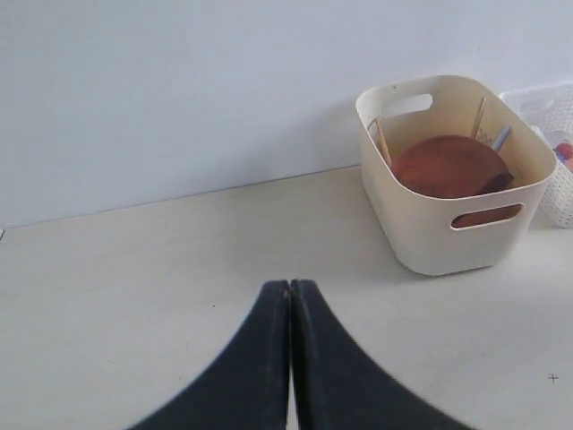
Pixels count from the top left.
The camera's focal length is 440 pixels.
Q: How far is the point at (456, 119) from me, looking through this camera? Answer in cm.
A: Around 65.0 cm
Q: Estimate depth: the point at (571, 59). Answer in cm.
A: Around 66.0 cm
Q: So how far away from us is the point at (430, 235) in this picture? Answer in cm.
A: Around 49.1 cm
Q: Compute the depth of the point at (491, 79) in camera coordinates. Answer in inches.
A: Around 26.1 in
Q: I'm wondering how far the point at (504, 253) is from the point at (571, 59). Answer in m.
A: Around 0.340 m
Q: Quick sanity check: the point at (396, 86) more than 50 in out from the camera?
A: No
